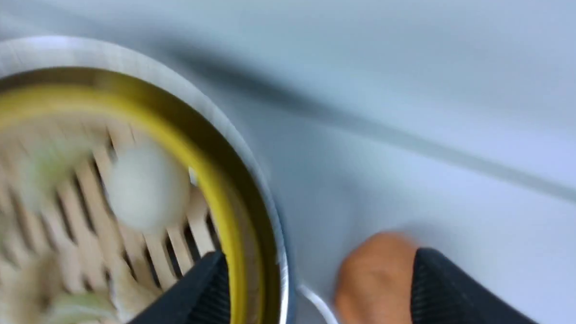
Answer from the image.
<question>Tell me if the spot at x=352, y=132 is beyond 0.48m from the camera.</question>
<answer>no</answer>
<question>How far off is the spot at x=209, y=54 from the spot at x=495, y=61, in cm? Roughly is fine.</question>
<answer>approx. 21cm</answer>
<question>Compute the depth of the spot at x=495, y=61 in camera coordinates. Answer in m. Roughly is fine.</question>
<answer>approx. 0.32m</answer>
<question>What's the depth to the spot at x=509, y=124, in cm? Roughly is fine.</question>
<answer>approx. 32cm</answer>
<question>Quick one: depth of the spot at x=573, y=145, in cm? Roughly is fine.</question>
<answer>approx. 31cm</answer>
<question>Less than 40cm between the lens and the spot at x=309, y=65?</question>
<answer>yes</answer>
